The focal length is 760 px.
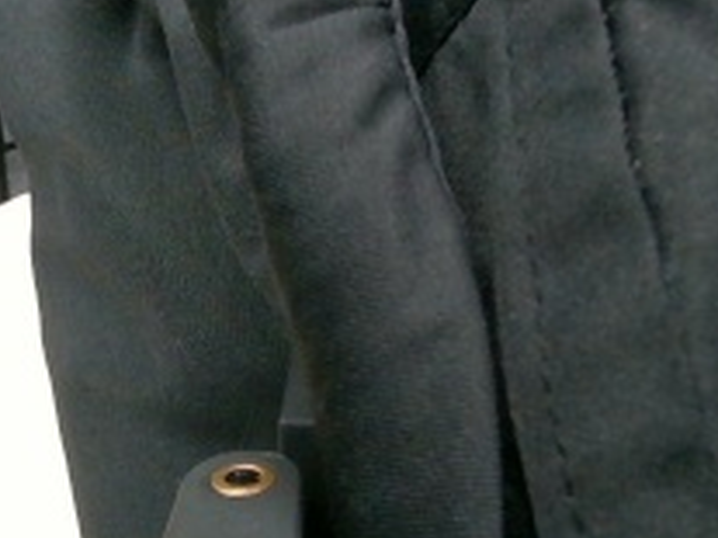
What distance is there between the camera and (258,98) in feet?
0.233

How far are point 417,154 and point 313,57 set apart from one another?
13 mm

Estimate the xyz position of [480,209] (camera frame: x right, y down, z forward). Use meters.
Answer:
(0.011, -0.005, 0.069)

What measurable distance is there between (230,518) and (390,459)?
17 mm

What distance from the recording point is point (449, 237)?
0.223 ft

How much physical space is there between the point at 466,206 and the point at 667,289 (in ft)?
0.063

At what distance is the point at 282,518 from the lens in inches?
2.80

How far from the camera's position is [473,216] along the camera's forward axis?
0.228ft

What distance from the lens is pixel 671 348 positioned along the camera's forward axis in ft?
0.201

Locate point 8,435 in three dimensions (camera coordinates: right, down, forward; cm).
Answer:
(-14.4, 6.9, 30.6)

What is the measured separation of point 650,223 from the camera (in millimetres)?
62

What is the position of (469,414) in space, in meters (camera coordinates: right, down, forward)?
(0.010, 0.013, 0.065)

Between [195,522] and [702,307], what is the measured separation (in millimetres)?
50

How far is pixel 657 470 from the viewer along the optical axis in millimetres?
61

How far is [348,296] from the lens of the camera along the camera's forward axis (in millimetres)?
68

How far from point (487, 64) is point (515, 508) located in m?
0.040

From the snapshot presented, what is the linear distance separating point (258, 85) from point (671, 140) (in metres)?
0.037

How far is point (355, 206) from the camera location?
0.068 m
